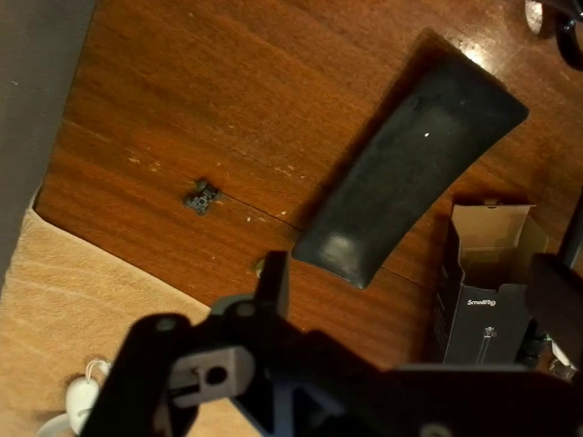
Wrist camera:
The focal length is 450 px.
(1) How far is point x=37, y=139 away from the black tray @ x=404, y=173? Roughly is fine. Write numbers in words.
Solution: one hundred twenty-one centimetres
(2) What's the z-distance of point x=269, y=93 from the camera? Roughly is fine. Write numbers in words.
Solution: forty-two centimetres
(3) Distance of the black tray @ x=404, y=173 from the lens? Roughly is fine. Write numbers in words.
Solution: forty-five centimetres
